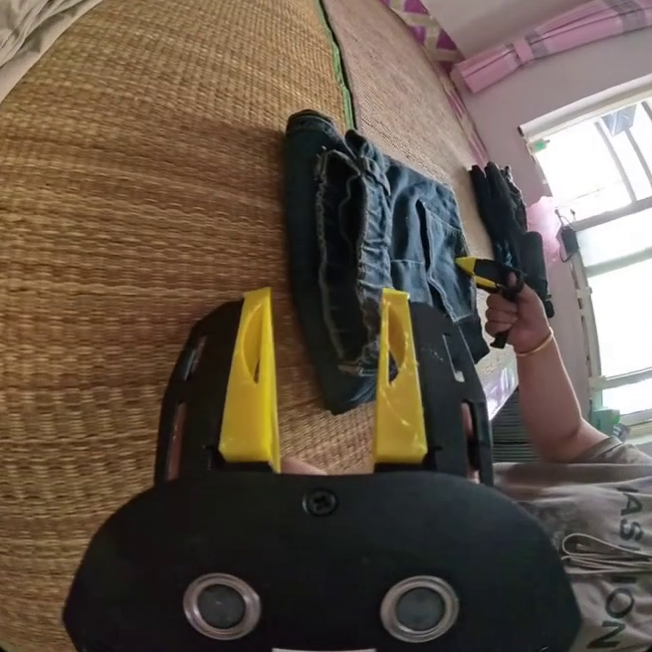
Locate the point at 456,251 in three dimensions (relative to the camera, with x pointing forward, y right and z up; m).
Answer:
(0.576, 0.294, 0.161)

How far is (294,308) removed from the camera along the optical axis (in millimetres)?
317

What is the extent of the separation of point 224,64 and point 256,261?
12.21 inches

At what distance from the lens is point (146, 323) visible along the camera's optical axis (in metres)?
0.211

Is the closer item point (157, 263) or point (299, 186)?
point (157, 263)

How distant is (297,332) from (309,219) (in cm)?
12.9

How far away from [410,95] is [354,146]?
97.5 cm

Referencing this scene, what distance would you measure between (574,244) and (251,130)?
2.917 m

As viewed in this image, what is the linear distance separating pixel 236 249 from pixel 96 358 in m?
0.170

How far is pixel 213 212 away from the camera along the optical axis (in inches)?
10.28

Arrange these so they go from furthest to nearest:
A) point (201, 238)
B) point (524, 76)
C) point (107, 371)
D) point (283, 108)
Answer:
point (524, 76) > point (283, 108) > point (201, 238) > point (107, 371)

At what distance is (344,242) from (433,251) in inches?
10.10

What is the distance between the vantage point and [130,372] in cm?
19.8

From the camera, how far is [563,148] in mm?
1778

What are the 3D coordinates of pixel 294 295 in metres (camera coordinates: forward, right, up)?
(0.314, -0.036, 0.034)

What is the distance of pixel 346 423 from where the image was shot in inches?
13.62

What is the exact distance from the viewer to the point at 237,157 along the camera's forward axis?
285 mm

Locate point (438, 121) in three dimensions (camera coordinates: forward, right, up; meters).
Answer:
(1.075, 0.558, 0.984)

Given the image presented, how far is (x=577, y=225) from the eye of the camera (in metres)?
1.882

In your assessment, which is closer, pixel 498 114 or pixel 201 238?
pixel 201 238

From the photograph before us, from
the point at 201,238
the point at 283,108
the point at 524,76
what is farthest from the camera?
the point at 524,76

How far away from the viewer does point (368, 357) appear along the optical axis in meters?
0.271

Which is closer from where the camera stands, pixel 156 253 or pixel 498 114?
pixel 156 253
